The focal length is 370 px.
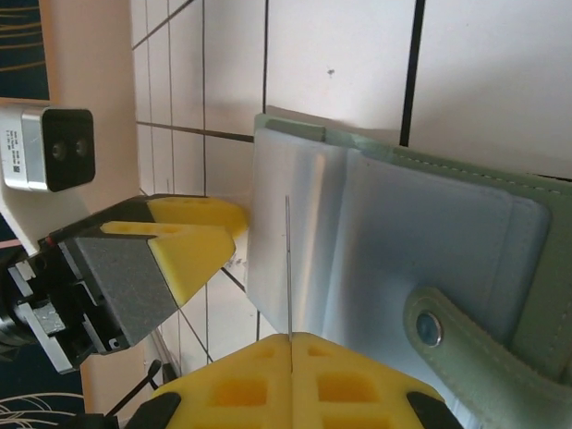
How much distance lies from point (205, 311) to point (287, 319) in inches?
7.01

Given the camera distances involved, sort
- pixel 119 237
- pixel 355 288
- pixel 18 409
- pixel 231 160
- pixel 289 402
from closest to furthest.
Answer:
pixel 289 402 < pixel 355 288 < pixel 119 237 < pixel 231 160 < pixel 18 409

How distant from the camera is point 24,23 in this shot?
49.5 cm

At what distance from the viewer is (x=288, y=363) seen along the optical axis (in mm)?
73

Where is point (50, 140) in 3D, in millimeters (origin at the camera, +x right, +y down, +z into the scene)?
(-115, -36, 176)

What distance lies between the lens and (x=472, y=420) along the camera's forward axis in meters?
0.098

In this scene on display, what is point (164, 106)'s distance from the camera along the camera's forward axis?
38.8 centimetres

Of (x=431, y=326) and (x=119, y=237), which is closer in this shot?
(x=431, y=326)

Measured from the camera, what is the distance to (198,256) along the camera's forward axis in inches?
6.79

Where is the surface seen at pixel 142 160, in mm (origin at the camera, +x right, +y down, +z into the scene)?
(-209, -79, 531)

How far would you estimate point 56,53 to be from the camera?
517 millimetres

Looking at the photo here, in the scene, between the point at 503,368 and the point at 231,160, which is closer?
the point at 503,368

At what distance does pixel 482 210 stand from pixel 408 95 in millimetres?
47

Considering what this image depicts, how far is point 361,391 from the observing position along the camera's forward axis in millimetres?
70

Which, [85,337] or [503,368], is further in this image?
[85,337]

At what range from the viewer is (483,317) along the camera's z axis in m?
0.093

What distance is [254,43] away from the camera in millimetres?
202

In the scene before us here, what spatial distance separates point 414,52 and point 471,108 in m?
0.028

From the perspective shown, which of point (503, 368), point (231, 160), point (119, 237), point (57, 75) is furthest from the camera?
point (57, 75)

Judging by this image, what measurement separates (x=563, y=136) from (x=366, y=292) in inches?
2.93

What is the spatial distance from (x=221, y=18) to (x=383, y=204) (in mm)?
188

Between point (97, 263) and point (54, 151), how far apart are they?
63mm

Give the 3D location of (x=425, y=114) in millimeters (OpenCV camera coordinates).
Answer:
(43, -31, 112)
